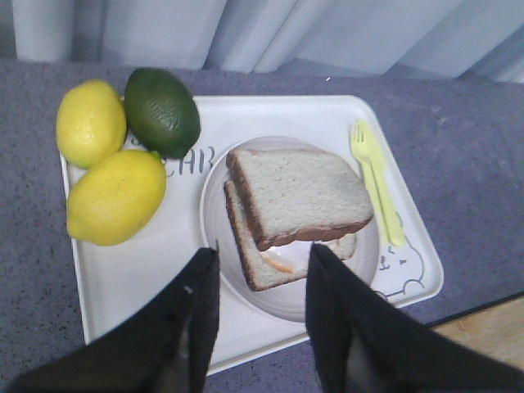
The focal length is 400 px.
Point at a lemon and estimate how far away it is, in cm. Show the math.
Position in the image: (117, 196)
Opposite edges: (76, 238), (158, 156)
Span in the image = √((158 - 76)² + (238 - 156)²) = 116 px
Real span ≈ 8.9 cm
Distance = focal length · real span / span in the image = 400 · 8.9 / 116 = 30.7 cm
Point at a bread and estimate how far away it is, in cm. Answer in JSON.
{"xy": [299, 194], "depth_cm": 37.8}
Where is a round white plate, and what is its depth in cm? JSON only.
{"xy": [282, 302], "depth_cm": 38.0}
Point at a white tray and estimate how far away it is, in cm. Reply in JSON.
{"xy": [119, 277], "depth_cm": 32.7}
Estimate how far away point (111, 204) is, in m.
0.293
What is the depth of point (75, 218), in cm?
29.5
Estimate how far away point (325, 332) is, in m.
0.096
